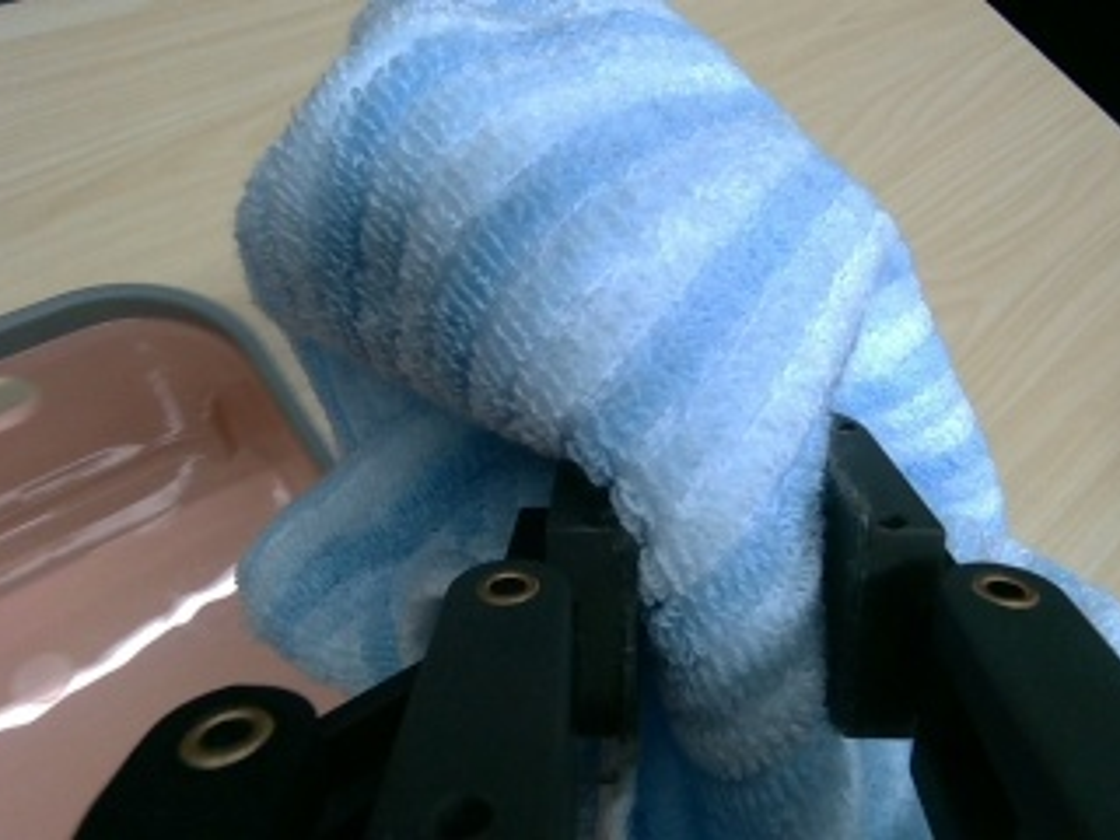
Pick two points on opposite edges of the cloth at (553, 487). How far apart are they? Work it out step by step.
Actual span ≈ 10.8 cm
Endpoints: (289, 652), (912, 263)
Span in the image = √((912 − 289)² + (652 − 263)²) = 734 px
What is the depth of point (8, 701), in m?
0.23
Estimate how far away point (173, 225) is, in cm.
31.4
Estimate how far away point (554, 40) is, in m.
0.09
